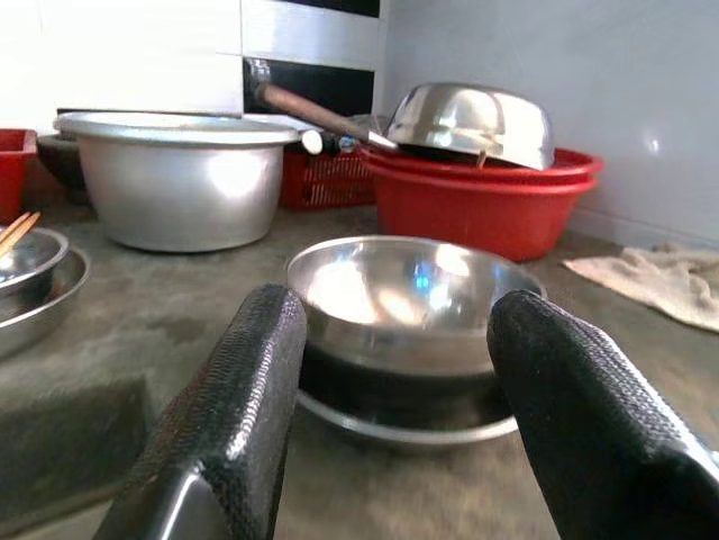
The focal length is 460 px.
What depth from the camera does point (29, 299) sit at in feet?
0.93

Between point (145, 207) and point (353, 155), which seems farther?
point (353, 155)

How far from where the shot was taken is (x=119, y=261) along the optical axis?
0.44m

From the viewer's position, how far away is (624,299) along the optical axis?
0.43m

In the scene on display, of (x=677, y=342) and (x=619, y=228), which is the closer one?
(x=677, y=342)

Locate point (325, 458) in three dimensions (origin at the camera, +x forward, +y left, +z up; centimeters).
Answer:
(21.8, 1.7, -9.2)

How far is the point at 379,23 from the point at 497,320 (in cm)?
92.6

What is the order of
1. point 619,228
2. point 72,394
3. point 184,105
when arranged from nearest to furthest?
point 72,394 < point 619,228 < point 184,105

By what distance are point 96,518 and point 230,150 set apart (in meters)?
0.30

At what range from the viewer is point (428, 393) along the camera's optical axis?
0.714 ft

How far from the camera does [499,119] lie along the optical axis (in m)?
0.47

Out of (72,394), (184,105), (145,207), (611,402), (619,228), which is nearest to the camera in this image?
(611,402)

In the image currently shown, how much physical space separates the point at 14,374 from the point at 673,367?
427mm

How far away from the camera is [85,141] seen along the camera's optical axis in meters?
0.41

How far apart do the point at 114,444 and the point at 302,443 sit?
0.13 meters

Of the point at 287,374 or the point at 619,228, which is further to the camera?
the point at 619,228

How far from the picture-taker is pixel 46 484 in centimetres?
26.3

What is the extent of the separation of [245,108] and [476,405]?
0.73m

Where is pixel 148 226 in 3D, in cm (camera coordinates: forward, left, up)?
(44.1, 20.5, 3.8)

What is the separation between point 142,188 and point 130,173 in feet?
0.05

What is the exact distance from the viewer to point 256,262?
45.6 cm

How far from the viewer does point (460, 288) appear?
28.8cm

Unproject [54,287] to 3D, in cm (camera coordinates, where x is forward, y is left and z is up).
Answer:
(30.6, 20.6, -1.5)
